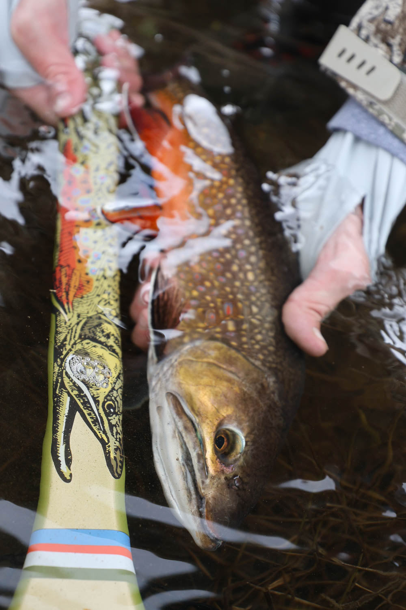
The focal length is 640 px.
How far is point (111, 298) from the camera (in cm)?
46.9
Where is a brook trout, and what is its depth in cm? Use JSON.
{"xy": [214, 318], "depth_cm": 47.8}
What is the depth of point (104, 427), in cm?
40.9
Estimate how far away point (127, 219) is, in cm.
51.1
